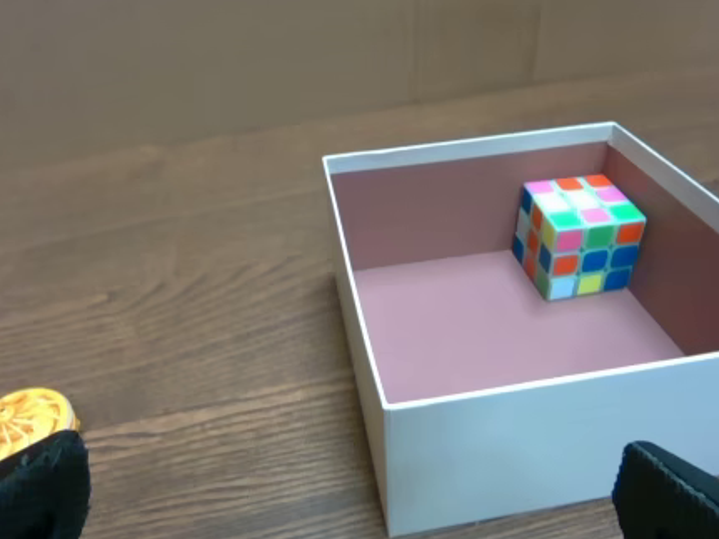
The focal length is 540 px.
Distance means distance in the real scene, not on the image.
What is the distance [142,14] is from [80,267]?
248 mm

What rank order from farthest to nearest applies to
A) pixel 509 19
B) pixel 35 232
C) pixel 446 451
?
pixel 509 19, pixel 35 232, pixel 446 451

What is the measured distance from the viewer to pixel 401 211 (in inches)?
13.68

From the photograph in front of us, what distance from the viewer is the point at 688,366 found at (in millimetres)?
189

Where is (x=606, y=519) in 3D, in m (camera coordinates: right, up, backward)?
(0.108, -0.109, -0.236)

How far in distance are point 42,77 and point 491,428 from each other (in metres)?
0.518

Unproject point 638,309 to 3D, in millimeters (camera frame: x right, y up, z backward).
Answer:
(173, -25, -337)

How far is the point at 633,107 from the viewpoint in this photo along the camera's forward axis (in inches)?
22.82

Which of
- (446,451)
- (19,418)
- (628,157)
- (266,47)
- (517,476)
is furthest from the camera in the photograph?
(266,47)

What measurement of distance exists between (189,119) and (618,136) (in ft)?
1.348

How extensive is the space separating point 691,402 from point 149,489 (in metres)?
0.240

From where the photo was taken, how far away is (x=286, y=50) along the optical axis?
0.544 metres

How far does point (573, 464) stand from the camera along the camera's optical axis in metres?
0.217

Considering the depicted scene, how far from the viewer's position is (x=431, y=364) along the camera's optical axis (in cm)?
31.1

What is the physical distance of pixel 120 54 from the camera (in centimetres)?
50.5

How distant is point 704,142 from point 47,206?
1.998 feet

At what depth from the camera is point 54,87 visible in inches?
19.96

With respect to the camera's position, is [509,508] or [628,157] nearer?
[509,508]

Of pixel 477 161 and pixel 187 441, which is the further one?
pixel 477 161

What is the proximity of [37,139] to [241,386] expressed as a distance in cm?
39.1

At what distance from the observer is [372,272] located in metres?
0.375

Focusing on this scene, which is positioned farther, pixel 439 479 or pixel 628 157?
pixel 628 157

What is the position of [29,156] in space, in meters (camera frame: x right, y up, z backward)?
(-0.332, 0.114, -0.537)
